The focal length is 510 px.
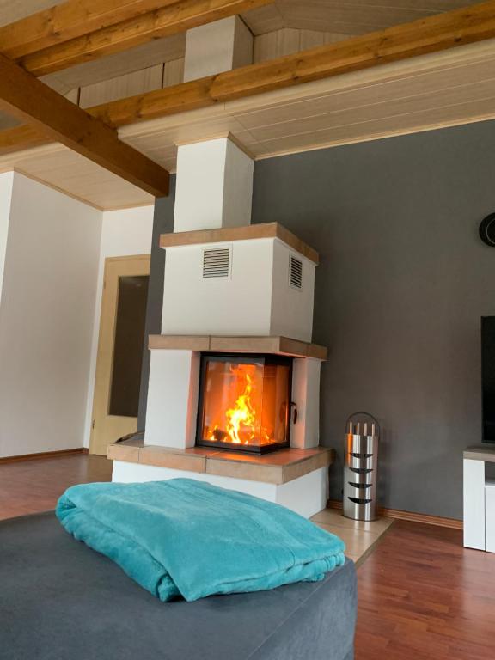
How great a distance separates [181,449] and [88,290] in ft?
9.74

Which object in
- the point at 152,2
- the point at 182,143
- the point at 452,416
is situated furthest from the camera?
the point at 182,143

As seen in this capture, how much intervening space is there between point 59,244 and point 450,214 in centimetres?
381

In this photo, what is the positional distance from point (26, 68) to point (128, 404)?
327 centimetres

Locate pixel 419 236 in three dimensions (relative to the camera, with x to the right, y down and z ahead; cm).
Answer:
(120, -65, 354)

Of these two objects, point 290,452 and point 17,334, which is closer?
point 290,452

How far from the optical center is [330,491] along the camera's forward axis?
361 centimetres

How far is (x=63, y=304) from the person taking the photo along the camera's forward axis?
5.38m

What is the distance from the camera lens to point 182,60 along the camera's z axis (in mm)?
4125

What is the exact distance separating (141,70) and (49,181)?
150cm

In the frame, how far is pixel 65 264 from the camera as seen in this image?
538 centimetres

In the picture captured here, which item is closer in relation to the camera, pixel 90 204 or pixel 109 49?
pixel 109 49

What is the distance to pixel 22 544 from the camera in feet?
3.74

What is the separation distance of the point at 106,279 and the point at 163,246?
2.18m

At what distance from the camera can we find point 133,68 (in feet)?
14.1

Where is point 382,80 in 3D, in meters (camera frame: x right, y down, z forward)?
(0.81, -1.50, 3.07)

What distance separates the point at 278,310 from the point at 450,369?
120cm

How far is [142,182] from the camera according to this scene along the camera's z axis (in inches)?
166

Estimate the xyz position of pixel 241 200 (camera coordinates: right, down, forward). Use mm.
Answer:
(-44, -1018, 4016)

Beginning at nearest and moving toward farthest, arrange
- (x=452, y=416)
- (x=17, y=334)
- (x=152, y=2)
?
(x=152, y=2), (x=452, y=416), (x=17, y=334)

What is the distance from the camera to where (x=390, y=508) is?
3400 mm

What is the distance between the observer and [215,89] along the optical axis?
335 centimetres
